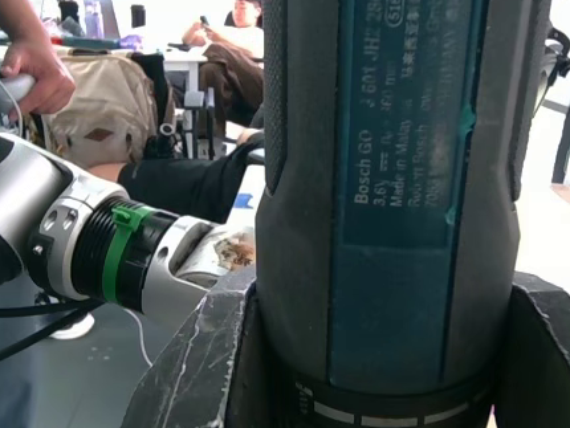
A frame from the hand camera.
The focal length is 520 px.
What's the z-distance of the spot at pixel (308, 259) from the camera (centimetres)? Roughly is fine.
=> 7 cm
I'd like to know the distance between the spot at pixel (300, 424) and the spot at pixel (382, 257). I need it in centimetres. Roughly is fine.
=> 3 cm
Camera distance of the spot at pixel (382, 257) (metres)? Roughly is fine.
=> 0.06 m
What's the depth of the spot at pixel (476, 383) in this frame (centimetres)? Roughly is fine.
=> 7 cm
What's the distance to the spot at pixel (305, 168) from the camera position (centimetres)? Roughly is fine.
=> 6 cm
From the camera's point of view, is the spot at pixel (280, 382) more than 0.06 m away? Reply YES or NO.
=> YES
